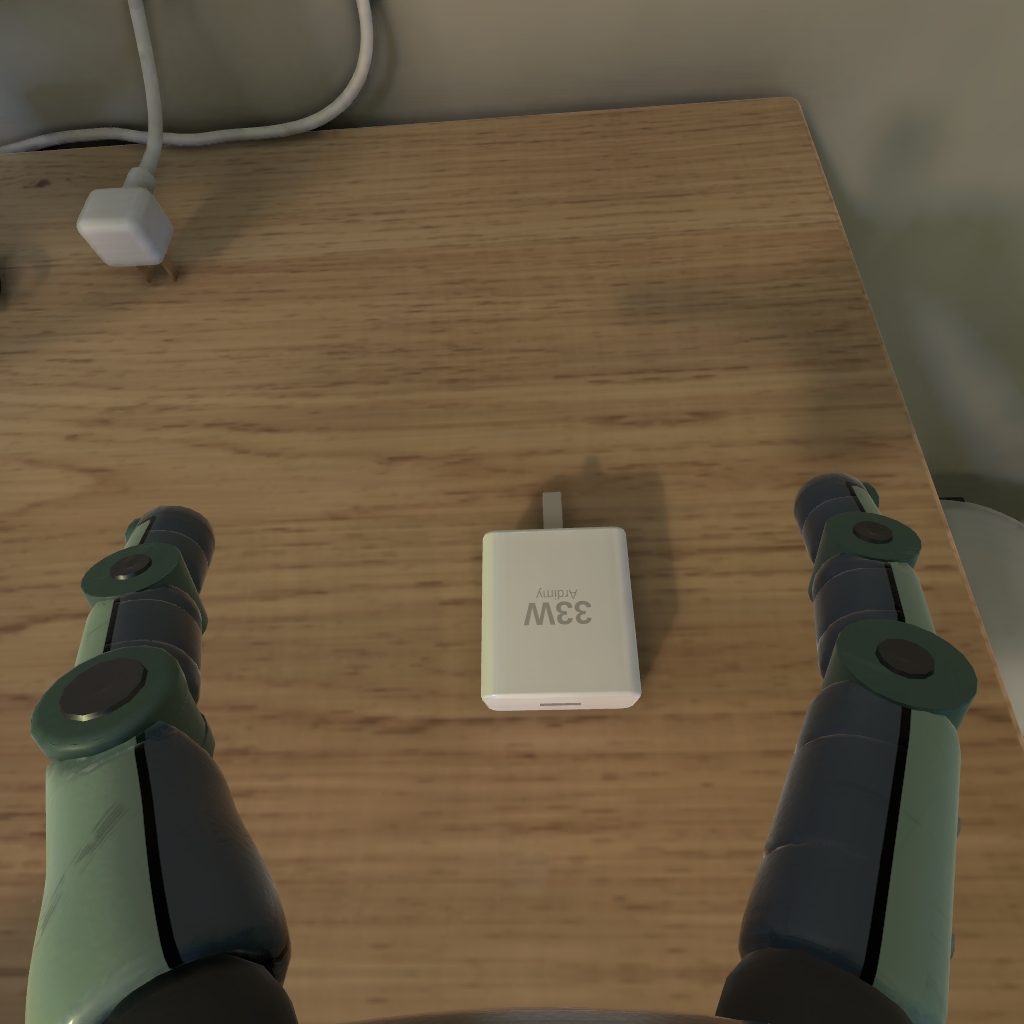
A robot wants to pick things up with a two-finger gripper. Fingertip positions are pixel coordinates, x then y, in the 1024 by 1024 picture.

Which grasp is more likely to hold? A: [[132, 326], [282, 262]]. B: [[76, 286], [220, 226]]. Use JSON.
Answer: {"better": "B", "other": "misses"}

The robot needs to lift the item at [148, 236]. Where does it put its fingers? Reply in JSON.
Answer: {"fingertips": [[101, 265], [204, 260]]}

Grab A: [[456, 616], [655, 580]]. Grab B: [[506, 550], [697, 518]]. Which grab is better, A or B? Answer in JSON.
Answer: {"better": "A", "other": "finger_hits_object"}

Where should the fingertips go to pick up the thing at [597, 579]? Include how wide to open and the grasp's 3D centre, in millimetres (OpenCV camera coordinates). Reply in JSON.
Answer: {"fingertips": [[456, 627], [661, 623]], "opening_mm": 67, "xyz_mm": [15, 37, 198]}

